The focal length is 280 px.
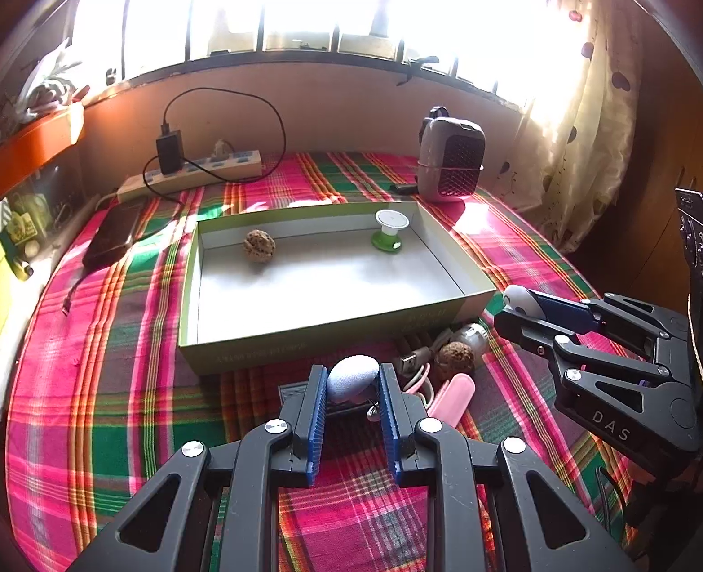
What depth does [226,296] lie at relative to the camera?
215mm

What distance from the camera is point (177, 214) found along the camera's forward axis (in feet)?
1.006

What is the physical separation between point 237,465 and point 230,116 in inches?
21.74

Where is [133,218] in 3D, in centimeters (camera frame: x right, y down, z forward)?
(-28.9, -9.5, 27.7)

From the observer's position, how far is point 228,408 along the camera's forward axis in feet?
0.495

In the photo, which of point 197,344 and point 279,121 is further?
point 279,121

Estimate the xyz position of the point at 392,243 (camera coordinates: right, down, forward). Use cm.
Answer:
(4.3, -4.4, 28.8)

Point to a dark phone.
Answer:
[113, 230]

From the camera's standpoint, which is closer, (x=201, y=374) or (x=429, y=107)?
(x=201, y=374)

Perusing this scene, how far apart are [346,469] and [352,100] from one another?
58.3cm

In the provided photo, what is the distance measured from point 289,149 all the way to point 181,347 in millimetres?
484

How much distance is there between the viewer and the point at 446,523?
0.039 m

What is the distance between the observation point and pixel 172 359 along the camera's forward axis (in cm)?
16.7

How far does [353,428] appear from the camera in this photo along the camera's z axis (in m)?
0.154

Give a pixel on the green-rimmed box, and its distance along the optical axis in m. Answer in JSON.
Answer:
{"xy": [261, 352], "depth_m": 0.163}

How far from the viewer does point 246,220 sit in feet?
0.825

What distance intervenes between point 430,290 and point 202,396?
0.688ft

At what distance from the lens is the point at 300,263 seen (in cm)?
25.5

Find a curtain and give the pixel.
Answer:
[576,145]

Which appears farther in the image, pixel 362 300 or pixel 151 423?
pixel 362 300
